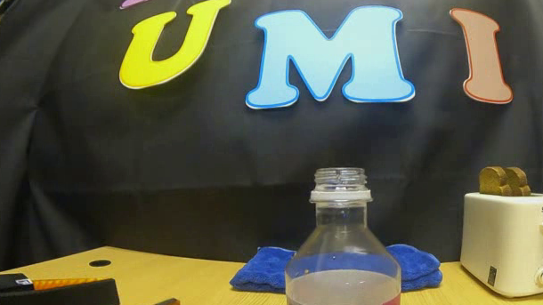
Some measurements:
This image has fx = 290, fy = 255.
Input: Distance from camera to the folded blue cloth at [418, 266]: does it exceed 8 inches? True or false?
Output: True
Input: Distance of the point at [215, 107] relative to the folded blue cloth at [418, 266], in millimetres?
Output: About 573 millimetres
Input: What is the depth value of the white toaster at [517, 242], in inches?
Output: About 9.9 inches
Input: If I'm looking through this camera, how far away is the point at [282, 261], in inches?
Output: About 19.7 inches
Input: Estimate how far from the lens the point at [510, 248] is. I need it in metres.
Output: About 0.260 metres
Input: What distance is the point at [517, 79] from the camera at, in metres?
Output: About 0.504 metres
